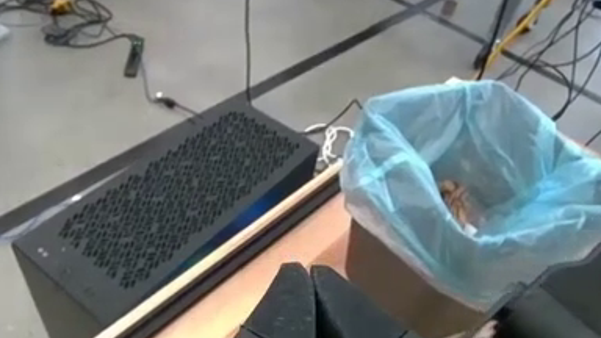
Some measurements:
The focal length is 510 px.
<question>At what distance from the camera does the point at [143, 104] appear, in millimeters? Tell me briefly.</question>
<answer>The z-distance from the camera to the point at [143, 104] is 2075 millimeters.</answer>
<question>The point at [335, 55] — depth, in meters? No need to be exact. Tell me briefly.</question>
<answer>The camera is separated from the point at [335, 55] by 2.64 meters.</answer>
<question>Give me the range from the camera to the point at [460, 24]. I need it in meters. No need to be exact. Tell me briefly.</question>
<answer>Measured from the camera, the point at [460, 24] is 3.09 meters away.</answer>
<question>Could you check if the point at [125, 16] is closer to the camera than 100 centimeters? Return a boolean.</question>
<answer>false</answer>
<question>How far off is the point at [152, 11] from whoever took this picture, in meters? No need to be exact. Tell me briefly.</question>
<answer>The distance from the camera to the point at [152, 11] is 2.65 meters.</answer>
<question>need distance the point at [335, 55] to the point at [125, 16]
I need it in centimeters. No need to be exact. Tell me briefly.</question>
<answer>The distance of the point at [335, 55] from the point at [125, 16] is about 108 centimeters.</answer>
